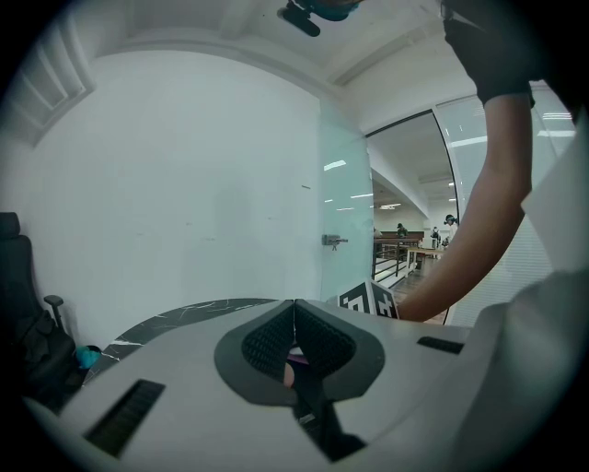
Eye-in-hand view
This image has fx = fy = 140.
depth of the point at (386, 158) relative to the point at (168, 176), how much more 146.6 cm
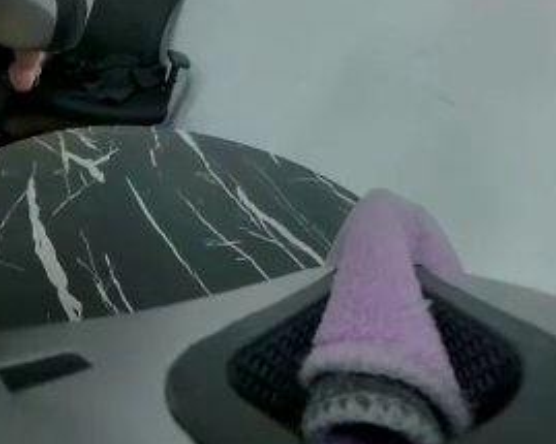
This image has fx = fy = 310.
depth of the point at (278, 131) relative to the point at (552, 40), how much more 65.0 cm
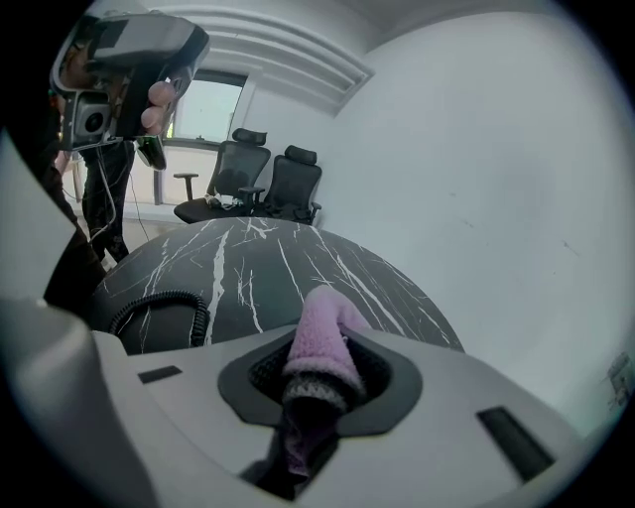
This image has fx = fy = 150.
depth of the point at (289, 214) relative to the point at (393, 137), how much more 63.3 cm
